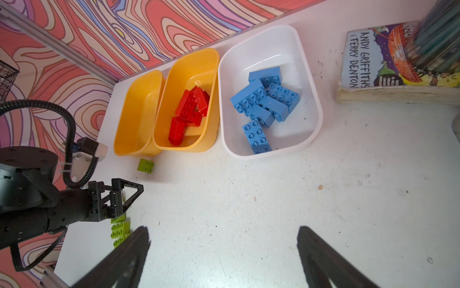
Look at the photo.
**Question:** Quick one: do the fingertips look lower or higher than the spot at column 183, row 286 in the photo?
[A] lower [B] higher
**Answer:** [B] higher

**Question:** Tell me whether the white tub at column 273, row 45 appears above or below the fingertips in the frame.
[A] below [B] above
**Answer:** [B] above

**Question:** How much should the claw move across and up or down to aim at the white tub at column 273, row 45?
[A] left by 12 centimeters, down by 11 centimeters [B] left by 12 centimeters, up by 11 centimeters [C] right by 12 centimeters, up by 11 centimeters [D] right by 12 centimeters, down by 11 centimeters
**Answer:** [C] right by 12 centimeters, up by 11 centimeters

